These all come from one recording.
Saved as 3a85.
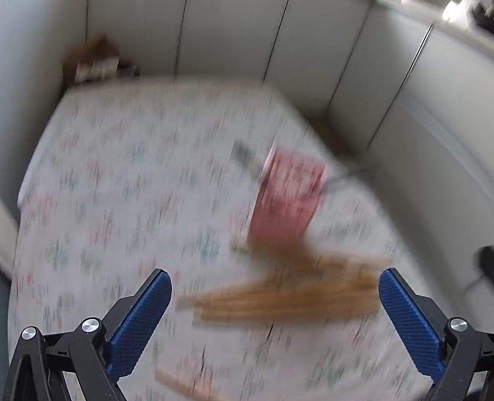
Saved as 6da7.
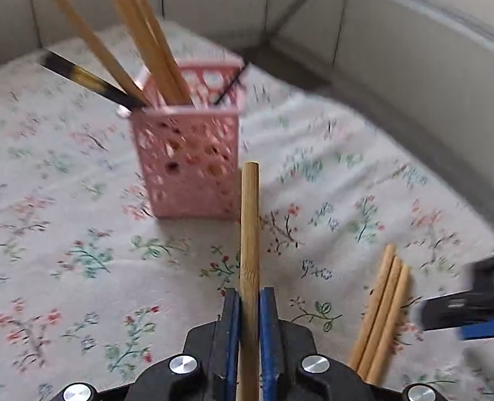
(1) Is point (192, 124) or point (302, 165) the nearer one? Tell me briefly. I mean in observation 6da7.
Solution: Point (192, 124), it seems.
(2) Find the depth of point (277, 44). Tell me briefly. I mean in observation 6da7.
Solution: Roughly 118.9 cm from the viewpoint.
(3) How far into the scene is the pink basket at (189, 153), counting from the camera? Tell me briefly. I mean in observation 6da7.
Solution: Roughly 21.5 cm.
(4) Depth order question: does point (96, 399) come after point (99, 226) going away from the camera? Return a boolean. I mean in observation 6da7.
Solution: false
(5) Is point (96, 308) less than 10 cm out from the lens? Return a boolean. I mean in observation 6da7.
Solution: false
